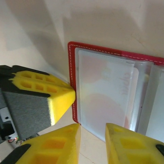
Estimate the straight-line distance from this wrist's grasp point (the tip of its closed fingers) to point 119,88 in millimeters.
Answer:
38

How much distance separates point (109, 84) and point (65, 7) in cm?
8.5

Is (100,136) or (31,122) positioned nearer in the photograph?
(31,122)

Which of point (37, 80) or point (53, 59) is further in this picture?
point (53, 59)

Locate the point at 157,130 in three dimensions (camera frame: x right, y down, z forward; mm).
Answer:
(54, 35, 92)

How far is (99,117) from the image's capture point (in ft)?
0.445

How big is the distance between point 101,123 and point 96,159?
0.273 ft

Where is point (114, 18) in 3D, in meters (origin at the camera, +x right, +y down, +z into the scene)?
(0.024, -0.047, 0.099)

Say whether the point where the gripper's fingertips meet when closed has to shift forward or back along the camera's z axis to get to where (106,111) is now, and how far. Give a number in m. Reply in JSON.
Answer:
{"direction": "forward", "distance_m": 0.032}

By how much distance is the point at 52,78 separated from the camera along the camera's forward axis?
0.511 ft

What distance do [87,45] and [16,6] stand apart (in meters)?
0.136

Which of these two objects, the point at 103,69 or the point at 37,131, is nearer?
the point at 103,69

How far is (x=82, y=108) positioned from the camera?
152 millimetres

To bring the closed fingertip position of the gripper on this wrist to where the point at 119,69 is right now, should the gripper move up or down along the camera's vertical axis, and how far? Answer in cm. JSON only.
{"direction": "up", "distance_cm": 4.3}

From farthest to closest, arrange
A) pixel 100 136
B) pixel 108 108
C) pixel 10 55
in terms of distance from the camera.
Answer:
pixel 10 55, pixel 100 136, pixel 108 108

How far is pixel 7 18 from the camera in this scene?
223 millimetres

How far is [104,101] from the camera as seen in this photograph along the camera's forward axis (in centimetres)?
12.3

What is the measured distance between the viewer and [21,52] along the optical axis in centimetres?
23.1

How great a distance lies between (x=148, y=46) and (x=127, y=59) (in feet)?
0.054

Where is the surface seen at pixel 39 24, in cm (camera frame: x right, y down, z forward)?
(-5.1, -7.1, 16.6)

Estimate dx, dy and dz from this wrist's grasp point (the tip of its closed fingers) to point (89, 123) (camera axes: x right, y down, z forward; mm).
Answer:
(1, 14, 59)

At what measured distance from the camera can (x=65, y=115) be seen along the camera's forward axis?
201 mm

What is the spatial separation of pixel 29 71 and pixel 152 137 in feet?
0.436

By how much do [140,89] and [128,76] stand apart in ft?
0.041

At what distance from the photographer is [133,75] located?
94 millimetres

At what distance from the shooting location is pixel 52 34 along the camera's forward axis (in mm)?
157

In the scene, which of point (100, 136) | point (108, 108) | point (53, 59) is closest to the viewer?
point (108, 108)
